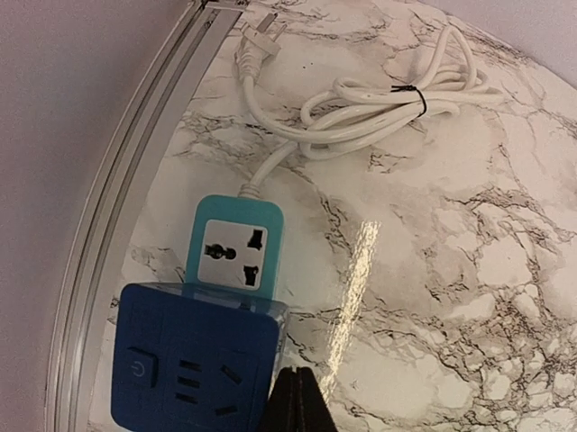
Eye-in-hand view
If a spotlight crossed the photo starting at the left edge, would it light the blue cube-shaped plug adapter after or before lighting the centre?
[A] before
[B] after
=> [A] before
After rotating the image 180 degrees, would the teal plastic power strip be shown higher than the blue cube-shaped plug adapter?
[A] yes
[B] no
=> [B] no
Trimming the image from the top edge downward, which of the teal plastic power strip or the blue cube-shaped plug adapter stays visible longer?
[A] the teal plastic power strip
[B] the blue cube-shaped plug adapter
=> [B] the blue cube-shaped plug adapter
If the image were mirrored left to right before planning, on which side, right or left, would the blue cube-shaped plug adapter appear?
[A] right
[B] left
=> [A] right
